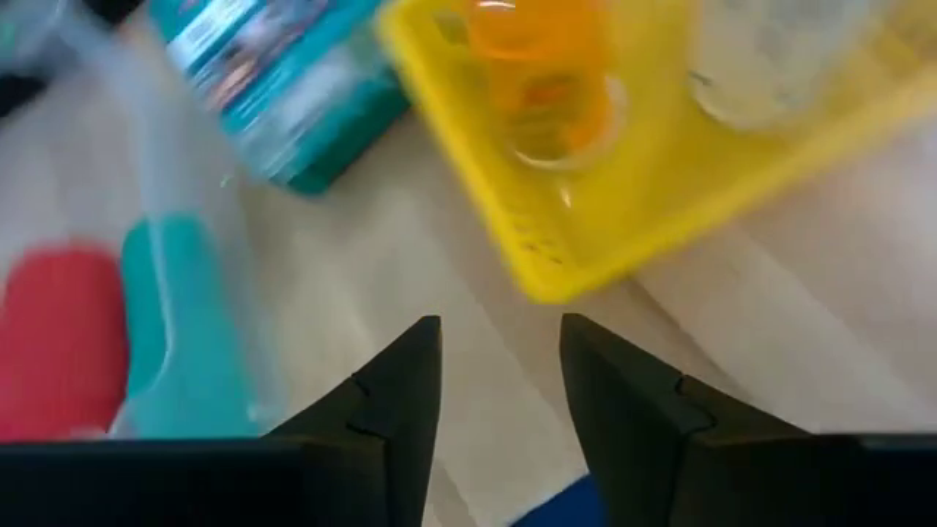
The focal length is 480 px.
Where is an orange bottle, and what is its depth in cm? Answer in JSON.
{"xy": [538, 38], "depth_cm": 16.0}
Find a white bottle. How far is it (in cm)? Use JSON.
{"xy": [769, 43], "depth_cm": 11.8}
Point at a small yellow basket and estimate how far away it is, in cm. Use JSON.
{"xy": [580, 224], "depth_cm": 17.5}
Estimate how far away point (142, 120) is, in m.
0.271
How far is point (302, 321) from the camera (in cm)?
20.5
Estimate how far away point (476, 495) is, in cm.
16.6
